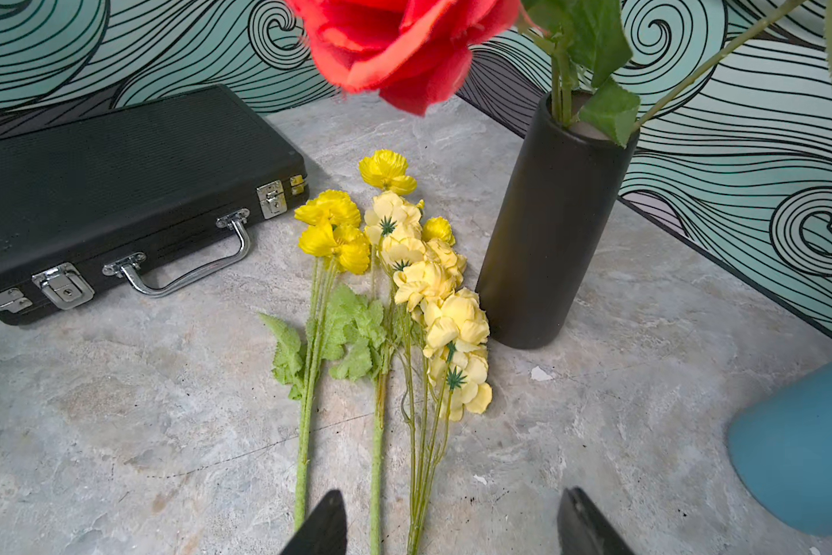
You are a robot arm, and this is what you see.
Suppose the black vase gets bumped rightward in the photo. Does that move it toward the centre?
no
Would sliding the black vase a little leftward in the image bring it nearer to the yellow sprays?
yes
